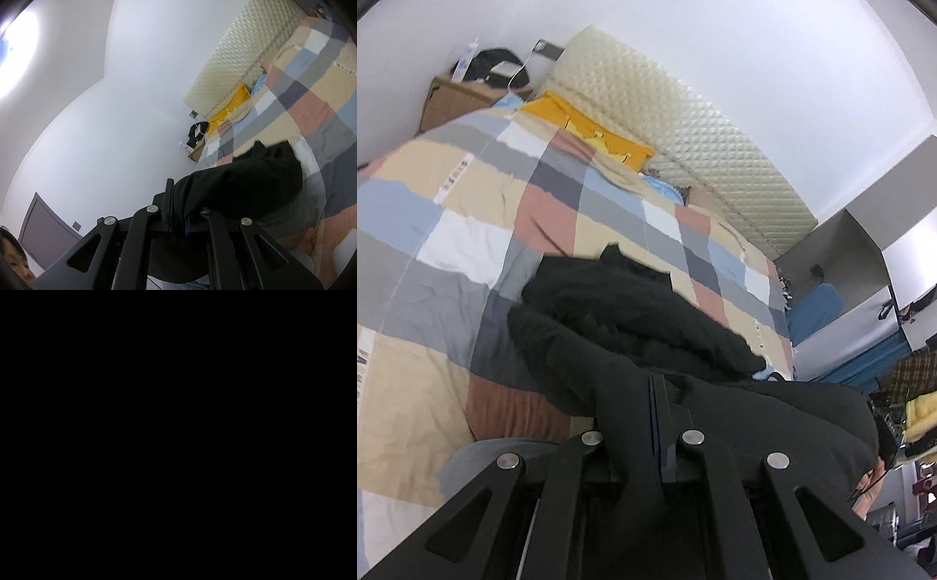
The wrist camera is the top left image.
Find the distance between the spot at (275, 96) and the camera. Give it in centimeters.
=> 64.5 centimeters
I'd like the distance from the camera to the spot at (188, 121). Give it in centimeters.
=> 202.6 centimeters
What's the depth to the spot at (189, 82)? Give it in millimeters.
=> 1498 millimeters
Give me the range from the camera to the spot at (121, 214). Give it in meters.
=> 1.288 meters
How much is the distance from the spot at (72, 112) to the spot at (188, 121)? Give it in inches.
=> 69.1 inches
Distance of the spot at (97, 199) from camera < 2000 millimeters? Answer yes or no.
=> Yes
